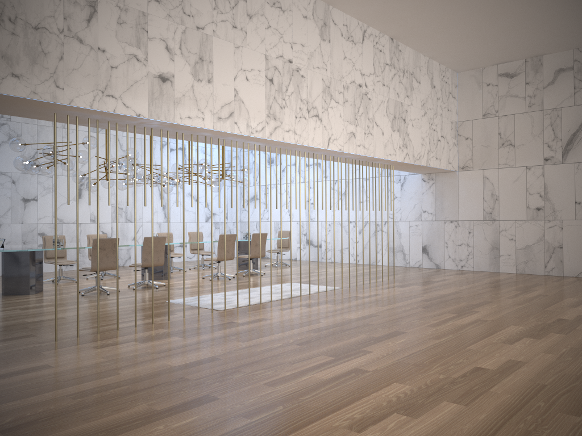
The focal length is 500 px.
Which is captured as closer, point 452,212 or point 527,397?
point 527,397

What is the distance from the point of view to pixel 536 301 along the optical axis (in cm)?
782

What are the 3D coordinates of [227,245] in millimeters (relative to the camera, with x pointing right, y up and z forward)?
(-1388, -604, 11038)

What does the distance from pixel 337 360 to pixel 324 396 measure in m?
0.95

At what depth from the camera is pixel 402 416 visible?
10.7 feet

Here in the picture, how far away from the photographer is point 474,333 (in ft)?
18.5

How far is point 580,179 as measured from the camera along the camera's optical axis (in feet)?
35.9

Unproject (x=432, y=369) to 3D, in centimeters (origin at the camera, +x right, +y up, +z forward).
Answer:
(120, -129, 428)

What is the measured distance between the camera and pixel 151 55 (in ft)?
19.7

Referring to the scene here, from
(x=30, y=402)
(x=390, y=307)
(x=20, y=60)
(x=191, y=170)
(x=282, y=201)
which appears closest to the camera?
(x=30, y=402)

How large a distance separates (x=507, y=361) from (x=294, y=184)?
1221cm

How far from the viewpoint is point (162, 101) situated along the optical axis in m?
6.12

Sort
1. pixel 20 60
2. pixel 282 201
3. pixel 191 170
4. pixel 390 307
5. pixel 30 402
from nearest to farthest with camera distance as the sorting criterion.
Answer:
pixel 30 402 < pixel 20 60 < pixel 191 170 < pixel 390 307 < pixel 282 201

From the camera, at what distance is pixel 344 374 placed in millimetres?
4168

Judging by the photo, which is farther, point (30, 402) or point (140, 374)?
point (140, 374)

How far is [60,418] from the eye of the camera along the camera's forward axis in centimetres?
327

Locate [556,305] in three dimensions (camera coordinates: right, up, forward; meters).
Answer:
(3.90, -1.29, 7.40)

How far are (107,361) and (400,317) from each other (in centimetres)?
368

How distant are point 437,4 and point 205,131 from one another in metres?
4.84

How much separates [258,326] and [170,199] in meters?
10.4

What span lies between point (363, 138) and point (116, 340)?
19.4ft

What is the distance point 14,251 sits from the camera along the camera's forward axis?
320 inches
